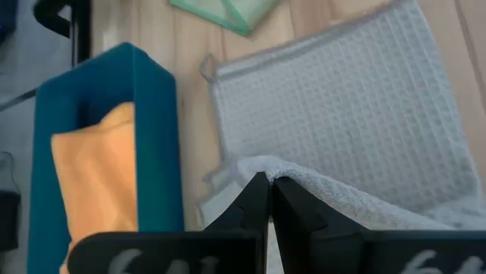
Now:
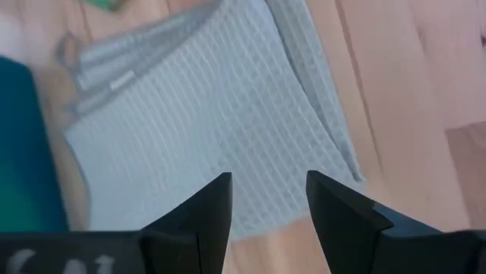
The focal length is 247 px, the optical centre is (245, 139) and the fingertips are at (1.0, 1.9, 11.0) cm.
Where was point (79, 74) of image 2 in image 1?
[214, 85]
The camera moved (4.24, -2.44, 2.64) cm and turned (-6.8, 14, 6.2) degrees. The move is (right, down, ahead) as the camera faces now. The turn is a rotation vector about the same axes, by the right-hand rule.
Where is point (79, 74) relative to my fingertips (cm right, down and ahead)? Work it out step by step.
Same point in image 1: (214, 85)
Lens distortion: small
With the camera's turn undone = (214, 85) rotated by (6.8, -14, -6.2) degrees = (139, 56)
Shift in x = 139 - 79 = 60 px
Pixels from centre = 139 - 245 = -106 px
Depth = (focal length * move right - pixels from centre * move ahead) / shift = (247 * 4.24 - (-106) * 2.64) / 60 = (1047.28 - (-279.84)) / 60 = 1327.12 / 60 = 22.1 cm
Right of the camera ≈ -15.0 cm
Down from the camera ≈ -5.9 cm
Offset = (right, down, depth) - fingertips = (-15.0, -5.9, 22.1) - (1.0, 1.9, 11.0) = (-16.0, -7.8, 11.1) cm
Would the fingertips close on that exact spot? no
